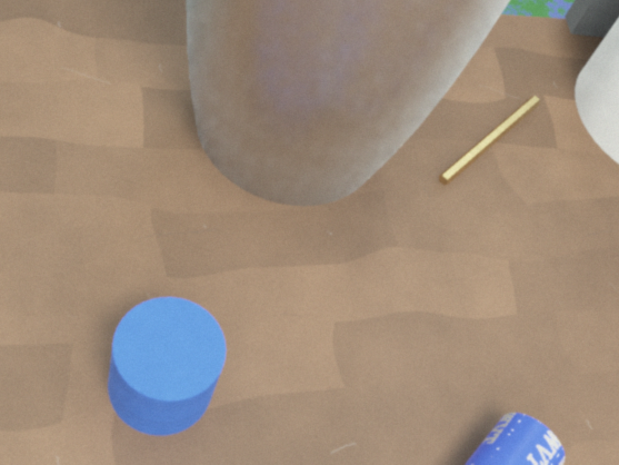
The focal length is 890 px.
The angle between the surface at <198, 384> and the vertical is 89 deg.
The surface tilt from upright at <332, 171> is 10 deg.
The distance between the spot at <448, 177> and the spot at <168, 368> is 13.4cm.
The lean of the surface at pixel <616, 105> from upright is 0 deg.
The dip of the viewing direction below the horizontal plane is 55 deg.
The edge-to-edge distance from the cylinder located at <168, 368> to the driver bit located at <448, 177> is 11.2cm.
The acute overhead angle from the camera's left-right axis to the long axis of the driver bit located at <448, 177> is 47 deg.
